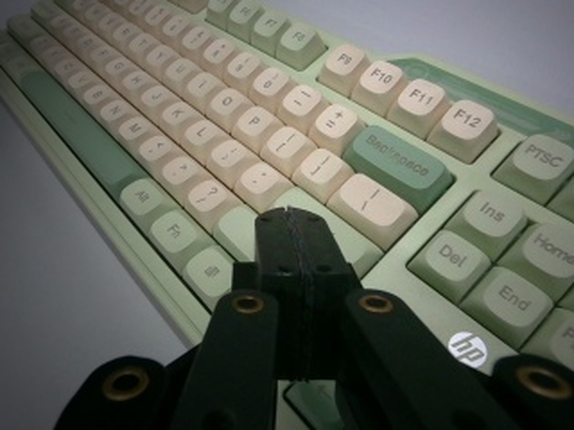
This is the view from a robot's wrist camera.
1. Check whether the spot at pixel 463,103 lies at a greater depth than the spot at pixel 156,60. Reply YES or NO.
NO
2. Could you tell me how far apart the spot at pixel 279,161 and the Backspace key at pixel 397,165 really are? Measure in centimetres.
around 4.4 cm
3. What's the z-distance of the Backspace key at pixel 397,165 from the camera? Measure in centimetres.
around 14.1 cm
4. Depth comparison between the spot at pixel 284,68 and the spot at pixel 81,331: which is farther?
the spot at pixel 284,68
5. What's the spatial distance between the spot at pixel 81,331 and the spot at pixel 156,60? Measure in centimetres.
around 13.8 cm
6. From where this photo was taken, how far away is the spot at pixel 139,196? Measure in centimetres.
around 15.4 cm
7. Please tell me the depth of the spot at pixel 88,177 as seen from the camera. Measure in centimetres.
around 16.9 cm
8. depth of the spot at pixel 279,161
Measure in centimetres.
around 15.5 cm
